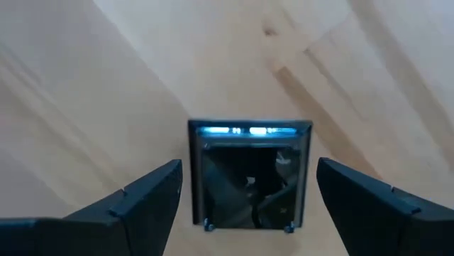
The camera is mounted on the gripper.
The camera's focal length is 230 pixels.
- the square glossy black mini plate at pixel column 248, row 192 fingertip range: 1.5 cm
